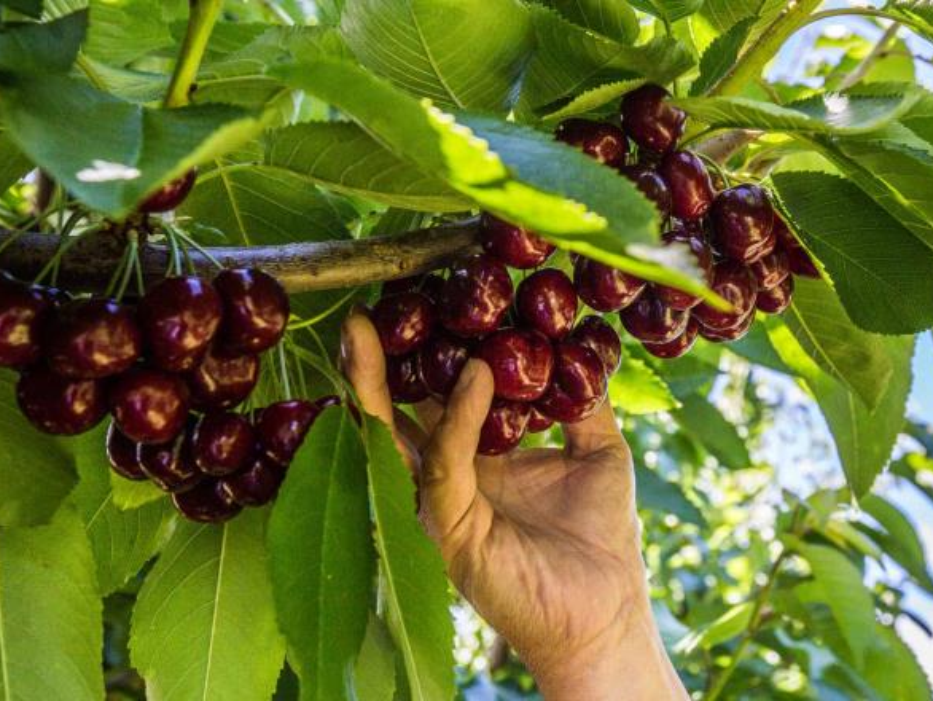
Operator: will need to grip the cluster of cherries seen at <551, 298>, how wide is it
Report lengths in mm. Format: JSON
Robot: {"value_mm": 87}
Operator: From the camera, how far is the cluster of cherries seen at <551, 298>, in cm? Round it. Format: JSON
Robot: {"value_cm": 65}
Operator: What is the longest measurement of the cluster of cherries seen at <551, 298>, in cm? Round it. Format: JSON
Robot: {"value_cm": 15}
